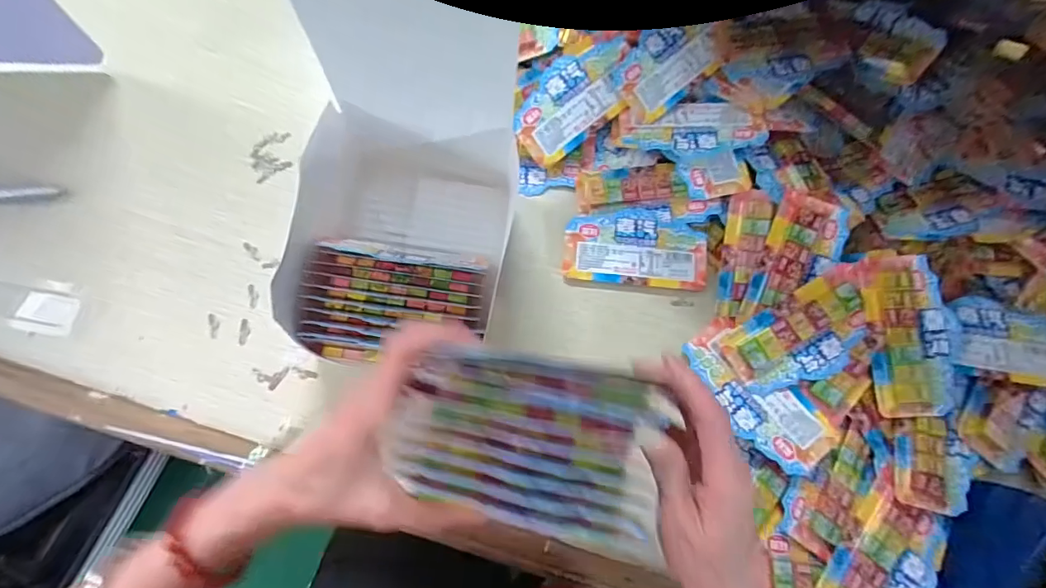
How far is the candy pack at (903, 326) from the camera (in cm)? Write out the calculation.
Edges: (899, 255), (919, 417)
Real span ≈ 15.0 cm
Span in pixels = √((919 - 899)² + (417 - 255)²) = 163 px
Focal length ≈ 460 px
Depth = focal length × real span / span in pixels = 460 × 15.0 / 163 = 42.3 cm
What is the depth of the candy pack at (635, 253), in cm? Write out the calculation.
Edges: (564, 239), (708, 252)
Real span ≈ 14.7 cm
Span in pixels = √((708 - 564)² + (252 - 239)²) = 145 px
Depth = focal length × real span / span in pixels = 460 × 14.7 / 145 = 46.6 cm
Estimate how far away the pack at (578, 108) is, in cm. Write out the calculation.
Edges: (518, 142), (629, 47)
Real span ≈ 15.0 cm
Span in pixels = √((629 - 518)² + (142 - 47)²) = 146 px
Depth = focal length × real span / span in pixels = 460 × 15.0 / 146 = 47.3 cm
